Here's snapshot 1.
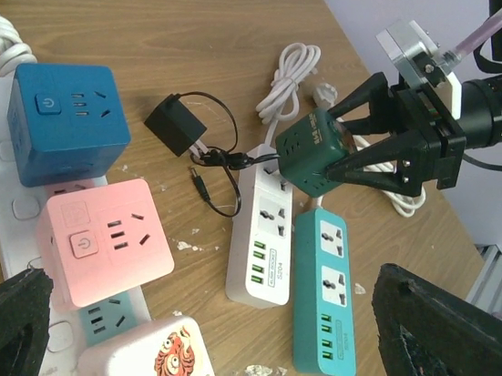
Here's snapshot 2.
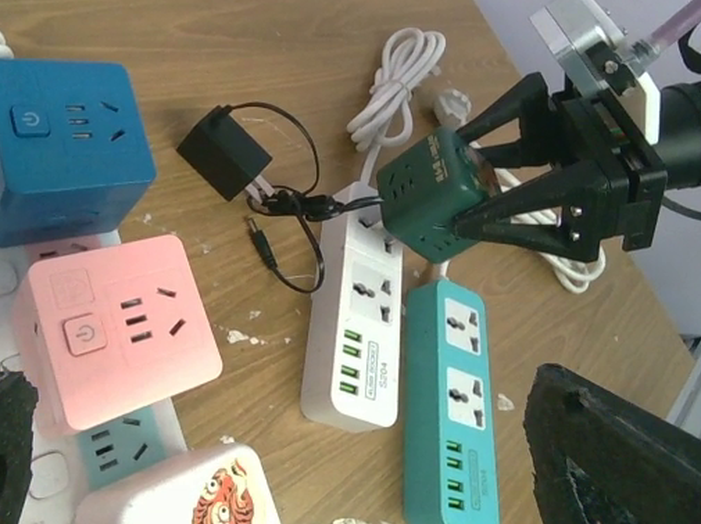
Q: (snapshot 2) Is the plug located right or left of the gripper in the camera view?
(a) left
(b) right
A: (a)
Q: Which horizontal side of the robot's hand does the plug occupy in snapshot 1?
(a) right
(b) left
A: (b)
